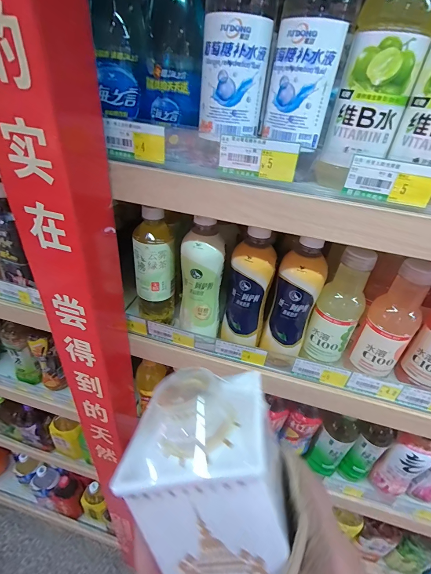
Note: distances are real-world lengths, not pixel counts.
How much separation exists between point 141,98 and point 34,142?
0.455 feet

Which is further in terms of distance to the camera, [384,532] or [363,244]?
[384,532]

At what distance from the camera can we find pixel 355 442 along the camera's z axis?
1.838 ft

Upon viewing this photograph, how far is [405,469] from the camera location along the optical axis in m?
0.546

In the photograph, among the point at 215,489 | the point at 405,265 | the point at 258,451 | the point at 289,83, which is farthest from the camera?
the point at 405,265

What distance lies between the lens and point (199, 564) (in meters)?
0.153

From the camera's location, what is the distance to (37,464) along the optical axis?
3.635 ft

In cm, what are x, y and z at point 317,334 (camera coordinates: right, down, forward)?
(15.2, 7.0, 44.2)

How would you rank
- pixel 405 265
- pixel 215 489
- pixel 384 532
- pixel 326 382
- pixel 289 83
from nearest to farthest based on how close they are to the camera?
pixel 215 489 < pixel 289 83 < pixel 405 265 < pixel 326 382 < pixel 384 532

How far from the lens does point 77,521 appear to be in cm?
114.5

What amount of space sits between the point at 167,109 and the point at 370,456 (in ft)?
2.207

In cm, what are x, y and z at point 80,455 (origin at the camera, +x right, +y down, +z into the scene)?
(-41.3, 51.6, 90.6)

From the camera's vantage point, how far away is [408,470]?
1.780ft

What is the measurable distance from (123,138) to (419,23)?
0.292 metres

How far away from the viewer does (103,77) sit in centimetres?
31.5

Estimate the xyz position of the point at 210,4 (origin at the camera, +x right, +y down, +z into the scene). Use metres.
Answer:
(-0.005, -0.271, 0.284)

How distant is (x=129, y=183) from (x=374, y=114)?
10.18 inches

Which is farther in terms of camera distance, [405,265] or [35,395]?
[35,395]

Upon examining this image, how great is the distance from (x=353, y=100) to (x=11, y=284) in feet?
1.862

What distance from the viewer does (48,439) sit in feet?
2.895

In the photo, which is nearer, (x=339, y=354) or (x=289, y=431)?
(x=339, y=354)

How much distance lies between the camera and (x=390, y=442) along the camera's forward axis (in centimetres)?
55.1

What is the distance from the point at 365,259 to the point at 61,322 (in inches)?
16.01
